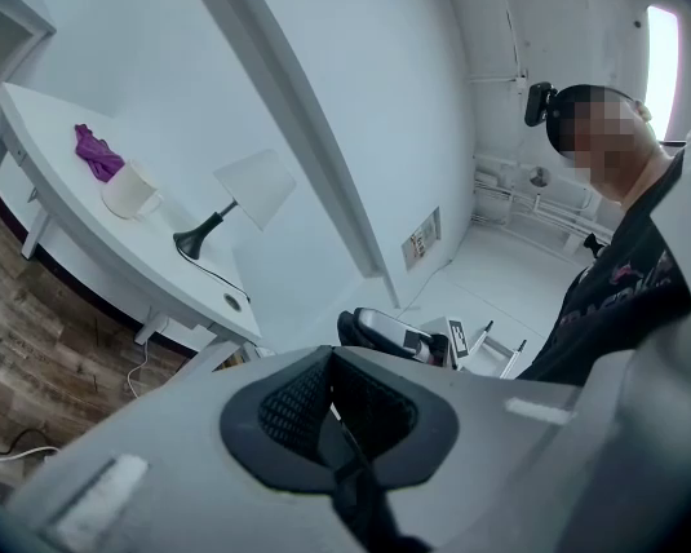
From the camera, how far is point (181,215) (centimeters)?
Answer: 53.9
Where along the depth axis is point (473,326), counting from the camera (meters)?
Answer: 1.691
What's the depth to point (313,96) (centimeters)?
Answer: 61.3
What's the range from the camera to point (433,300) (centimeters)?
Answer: 194.6
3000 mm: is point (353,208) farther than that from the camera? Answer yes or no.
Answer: no
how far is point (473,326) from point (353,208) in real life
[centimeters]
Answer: 156.8
